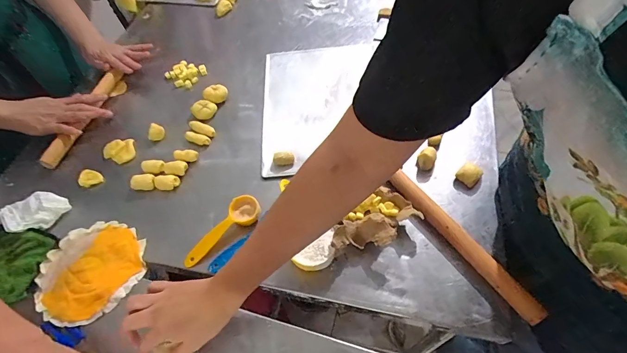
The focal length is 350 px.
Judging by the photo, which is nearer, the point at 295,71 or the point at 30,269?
the point at 30,269

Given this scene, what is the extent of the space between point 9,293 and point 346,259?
509 millimetres

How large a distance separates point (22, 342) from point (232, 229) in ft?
0.901

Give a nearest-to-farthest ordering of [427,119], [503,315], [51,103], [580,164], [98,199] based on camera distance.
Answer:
[580,164] → [427,119] → [503,315] → [98,199] → [51,103]

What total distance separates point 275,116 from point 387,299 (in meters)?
0.395

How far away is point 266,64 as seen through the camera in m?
0.795

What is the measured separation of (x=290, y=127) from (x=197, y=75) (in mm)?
270

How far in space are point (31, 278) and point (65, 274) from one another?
0.057m

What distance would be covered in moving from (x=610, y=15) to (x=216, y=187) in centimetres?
54.2

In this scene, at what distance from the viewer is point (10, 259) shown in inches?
21.37

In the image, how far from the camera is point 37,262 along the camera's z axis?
0.545 metres

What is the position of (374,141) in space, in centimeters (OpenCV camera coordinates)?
(6.2, -3.5, 35.0)

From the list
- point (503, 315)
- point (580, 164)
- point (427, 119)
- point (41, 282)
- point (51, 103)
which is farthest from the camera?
point (51, 103)

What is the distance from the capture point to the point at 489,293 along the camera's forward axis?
474 mm

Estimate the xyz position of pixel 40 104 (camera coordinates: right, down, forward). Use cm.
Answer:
(-53.3, -14.1, 67.6)

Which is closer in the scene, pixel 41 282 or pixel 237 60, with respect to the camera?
pixel 41 282

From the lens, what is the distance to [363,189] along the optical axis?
370mm

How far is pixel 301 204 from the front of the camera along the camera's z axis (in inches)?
14.80

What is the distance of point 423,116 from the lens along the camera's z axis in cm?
31.8

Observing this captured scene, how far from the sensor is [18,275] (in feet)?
1.751

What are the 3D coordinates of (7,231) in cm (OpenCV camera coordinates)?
(-49.6, 8.9, 56.1)

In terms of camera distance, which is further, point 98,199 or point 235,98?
point 235,98

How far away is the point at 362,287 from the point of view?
0.498 m
